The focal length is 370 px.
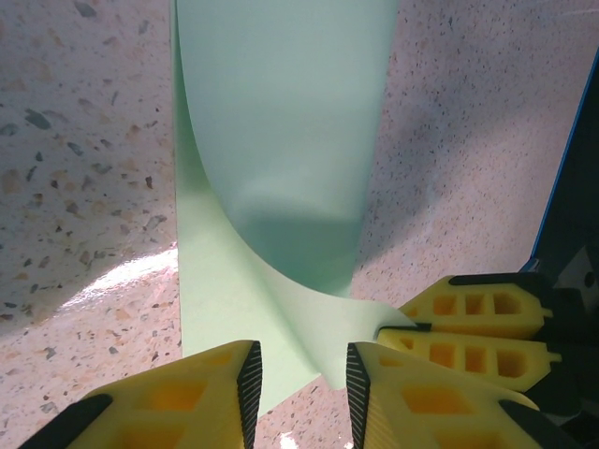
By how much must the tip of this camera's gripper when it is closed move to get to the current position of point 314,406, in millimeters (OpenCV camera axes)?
(8, 73, 121)

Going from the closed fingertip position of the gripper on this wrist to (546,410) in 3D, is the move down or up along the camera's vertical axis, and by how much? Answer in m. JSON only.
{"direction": "down", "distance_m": 0.026}

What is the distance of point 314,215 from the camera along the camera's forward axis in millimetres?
159

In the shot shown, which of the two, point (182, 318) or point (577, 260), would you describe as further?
point (577, 260)

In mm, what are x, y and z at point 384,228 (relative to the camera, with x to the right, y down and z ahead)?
(48, 3, 205)

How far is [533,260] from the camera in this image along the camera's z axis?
585 millimetres

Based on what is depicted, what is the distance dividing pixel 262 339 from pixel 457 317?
8.3cm

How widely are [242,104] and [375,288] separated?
0.145 m

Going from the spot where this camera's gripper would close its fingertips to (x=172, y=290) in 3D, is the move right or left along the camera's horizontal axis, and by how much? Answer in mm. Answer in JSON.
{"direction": "left", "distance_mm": 43}

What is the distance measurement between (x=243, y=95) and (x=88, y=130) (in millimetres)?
47

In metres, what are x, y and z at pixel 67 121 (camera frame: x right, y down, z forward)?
(-0.054, -0.024, 0.084)

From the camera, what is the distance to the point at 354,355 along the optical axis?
0.084 m

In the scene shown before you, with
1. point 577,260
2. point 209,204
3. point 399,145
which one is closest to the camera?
point 209,204

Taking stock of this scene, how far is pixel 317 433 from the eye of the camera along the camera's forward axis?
0.749 ft

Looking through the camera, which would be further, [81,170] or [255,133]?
[255,133]

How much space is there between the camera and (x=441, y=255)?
0.925 feet

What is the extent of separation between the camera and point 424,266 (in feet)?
0.867

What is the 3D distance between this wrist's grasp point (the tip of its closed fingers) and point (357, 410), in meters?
0.018

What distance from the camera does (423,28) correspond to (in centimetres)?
17.1

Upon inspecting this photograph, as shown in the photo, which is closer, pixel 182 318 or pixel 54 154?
pixel 54 154

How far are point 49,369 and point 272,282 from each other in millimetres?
79

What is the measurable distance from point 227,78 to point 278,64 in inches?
0.81

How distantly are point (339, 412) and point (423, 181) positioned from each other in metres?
0.161

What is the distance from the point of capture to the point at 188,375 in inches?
2.74

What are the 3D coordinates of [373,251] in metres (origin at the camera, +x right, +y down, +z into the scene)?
(0.042, 0.015, 0.205)

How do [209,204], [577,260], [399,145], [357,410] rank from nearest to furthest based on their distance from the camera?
1. [357,410]
2. [209,204]
3. [577,260]
4. [399,145]

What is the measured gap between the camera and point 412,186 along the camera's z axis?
0.699 ft
